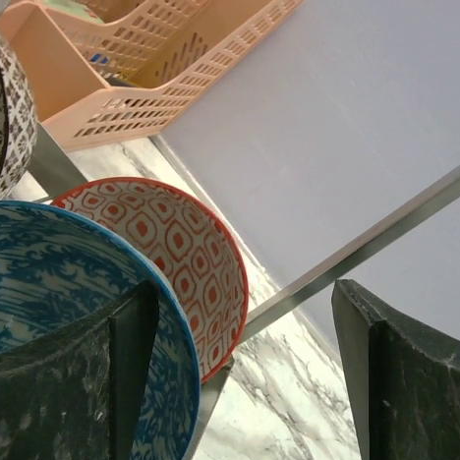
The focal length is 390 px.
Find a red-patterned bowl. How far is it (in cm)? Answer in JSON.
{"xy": [165, 221], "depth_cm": 22.0}
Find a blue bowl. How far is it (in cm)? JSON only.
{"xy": [31, 265], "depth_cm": 16.2}
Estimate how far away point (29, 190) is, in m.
0.305
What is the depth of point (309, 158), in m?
0.567
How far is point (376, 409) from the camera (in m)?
0.096
